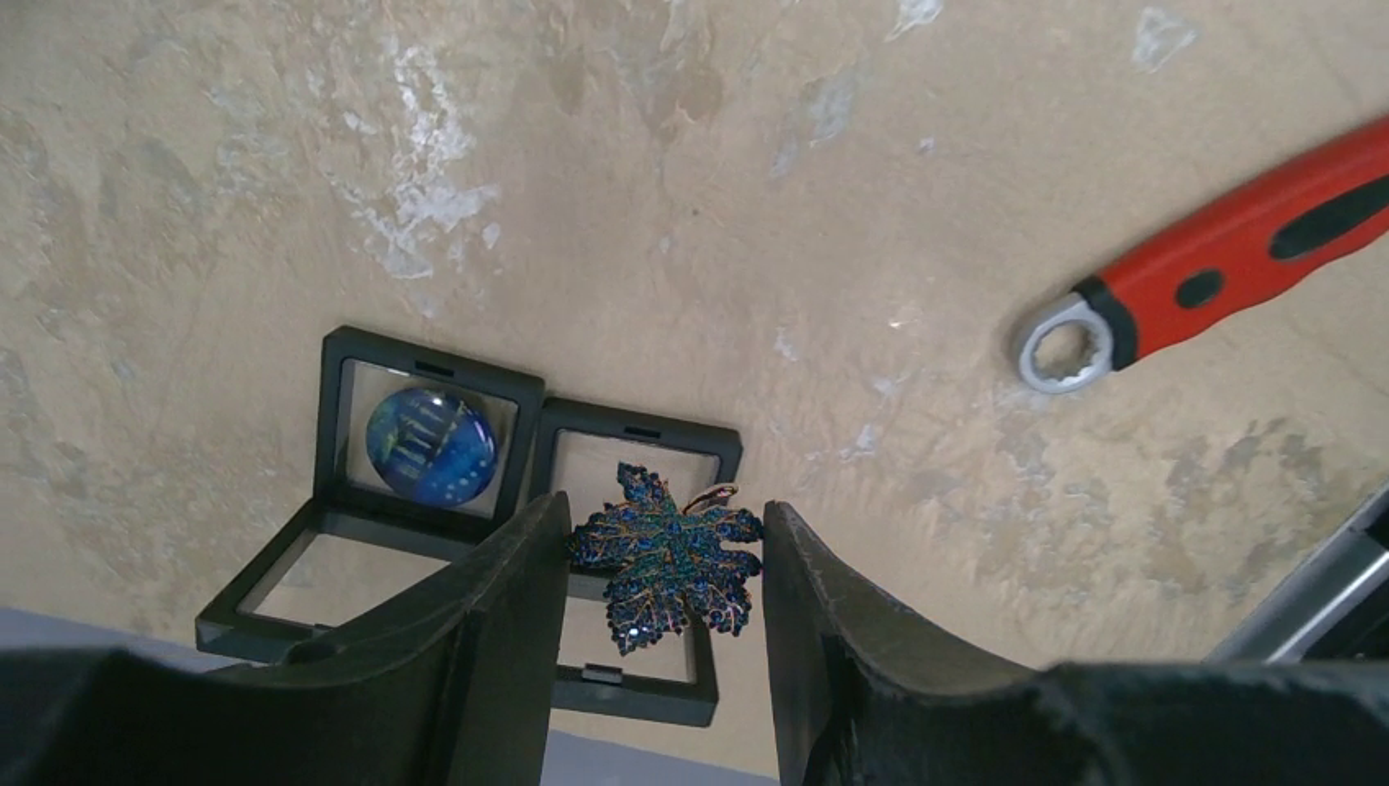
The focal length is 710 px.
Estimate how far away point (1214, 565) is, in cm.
28.5
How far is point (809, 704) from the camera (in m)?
0.086
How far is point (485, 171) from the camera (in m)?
0.205
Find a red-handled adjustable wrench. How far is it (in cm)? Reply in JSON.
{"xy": [1304, 213], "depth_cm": 20.0}
